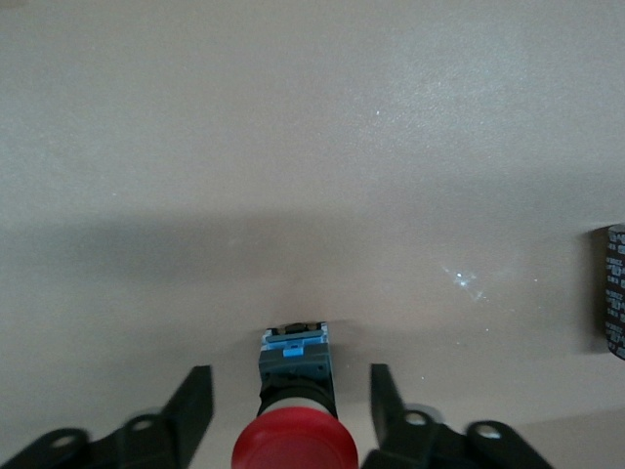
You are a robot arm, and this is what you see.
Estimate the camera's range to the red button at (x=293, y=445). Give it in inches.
4.3
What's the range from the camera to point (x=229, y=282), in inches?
7.1
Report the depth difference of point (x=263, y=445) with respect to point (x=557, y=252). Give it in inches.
-2.9
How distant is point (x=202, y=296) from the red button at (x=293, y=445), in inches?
3.6
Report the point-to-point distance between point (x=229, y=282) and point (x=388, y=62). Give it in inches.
4.9
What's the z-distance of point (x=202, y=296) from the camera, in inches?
7.1
